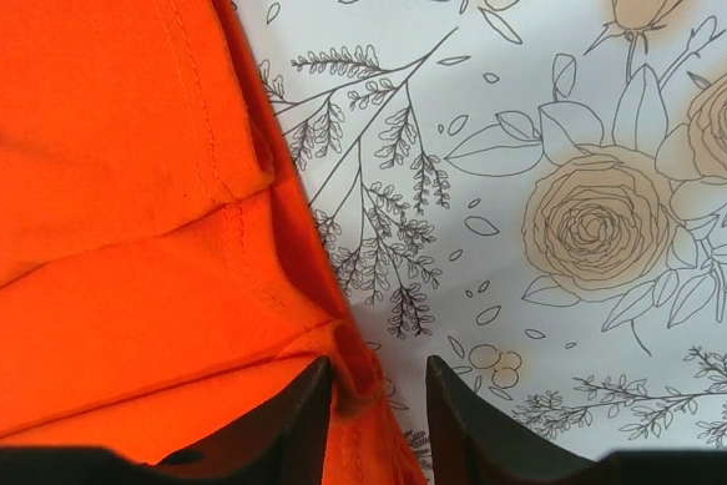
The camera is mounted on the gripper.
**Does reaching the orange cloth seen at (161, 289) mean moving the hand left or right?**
Left for the orange cloth seen at (161, 289).

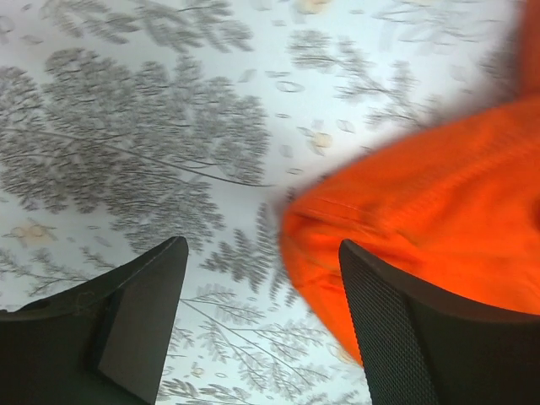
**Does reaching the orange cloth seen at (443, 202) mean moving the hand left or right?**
Right for the orange cloth seen at (443, 202).

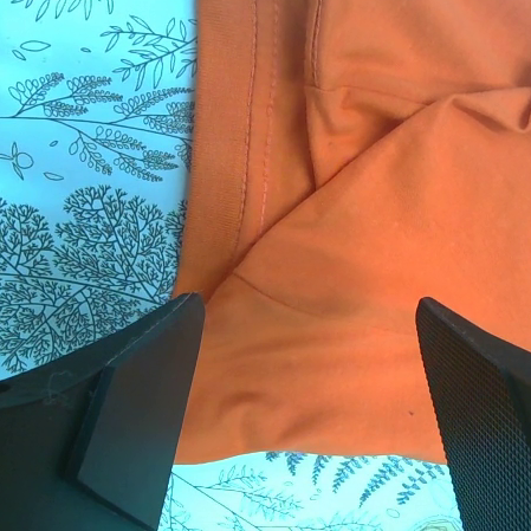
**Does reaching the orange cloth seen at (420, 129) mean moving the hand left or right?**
Right for the orange cloth seen at (420, 129).

